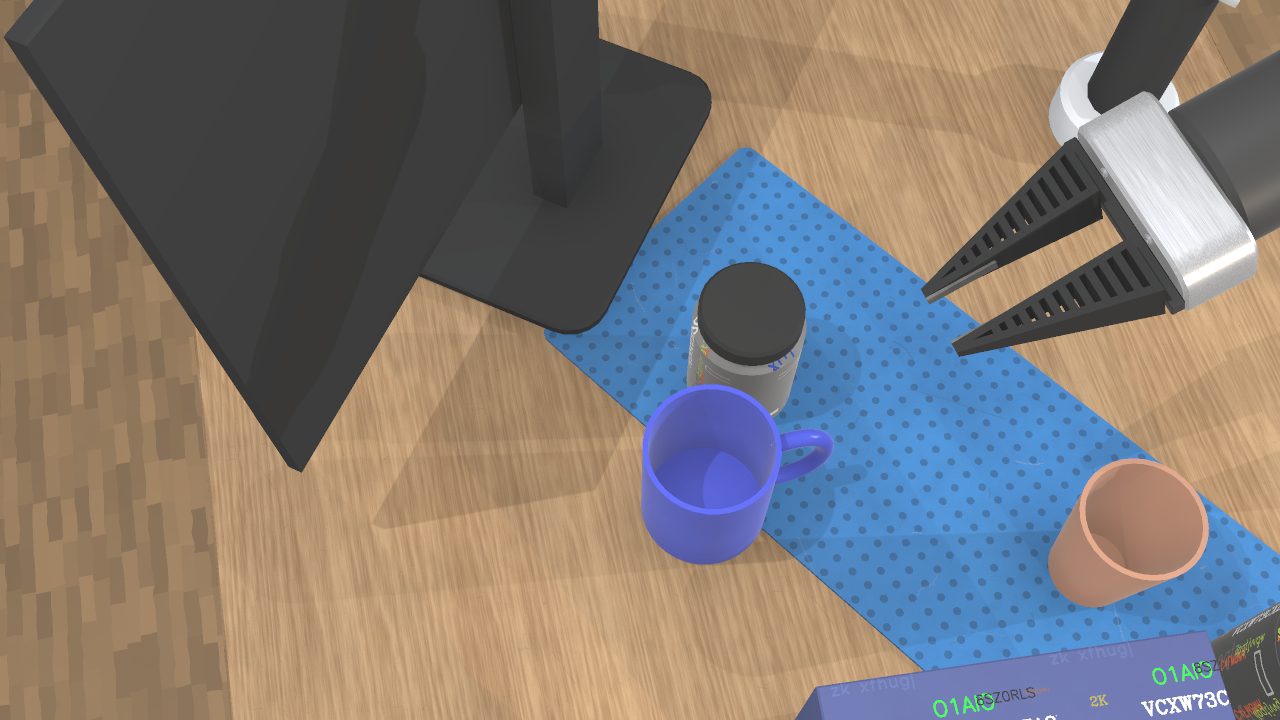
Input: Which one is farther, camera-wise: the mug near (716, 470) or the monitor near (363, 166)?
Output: the mug
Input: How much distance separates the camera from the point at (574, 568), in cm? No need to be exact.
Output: 79 cm
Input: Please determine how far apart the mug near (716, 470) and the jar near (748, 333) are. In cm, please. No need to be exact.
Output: 11 cm
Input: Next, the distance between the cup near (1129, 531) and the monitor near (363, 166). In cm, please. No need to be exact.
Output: 48 cm
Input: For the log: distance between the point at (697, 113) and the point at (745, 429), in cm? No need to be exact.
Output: 26 cm
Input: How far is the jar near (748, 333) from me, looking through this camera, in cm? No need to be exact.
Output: 73 cm
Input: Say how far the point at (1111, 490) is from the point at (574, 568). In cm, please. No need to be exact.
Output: 31 cm
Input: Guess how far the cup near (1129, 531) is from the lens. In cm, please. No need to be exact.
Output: 77 cm
